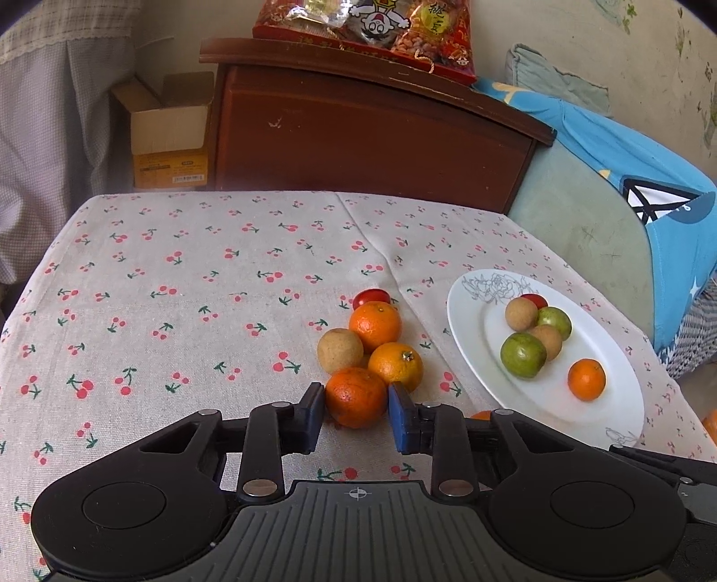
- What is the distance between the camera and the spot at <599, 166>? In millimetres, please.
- 330 mm.
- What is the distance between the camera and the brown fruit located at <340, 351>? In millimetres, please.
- 173 mm.
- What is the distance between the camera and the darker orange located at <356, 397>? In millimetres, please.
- 146 mm.
